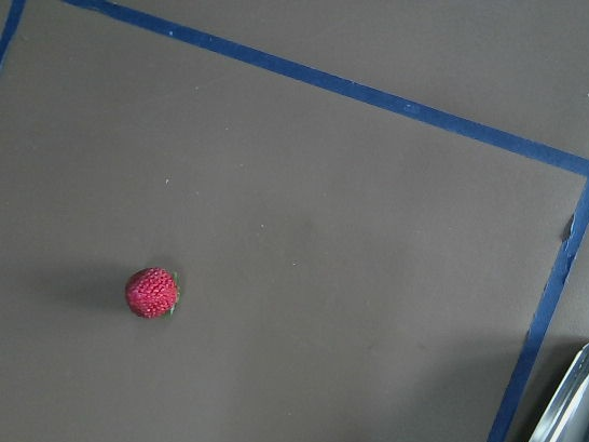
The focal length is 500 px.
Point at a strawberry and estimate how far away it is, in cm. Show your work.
Location: (152, 292)
Edge pixels: (147, 268), (156, 317)
Size in pixels = sqrt((156 - 147)^2 + (317 - 268)^2) = 50 px
True size: about 3.1 cm
Distance = focal length * true size / size in pixels = 500 * 3.1 / 50 = 31.0 cm
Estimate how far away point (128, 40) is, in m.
0.33
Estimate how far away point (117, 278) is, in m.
0.34
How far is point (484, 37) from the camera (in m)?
0.31
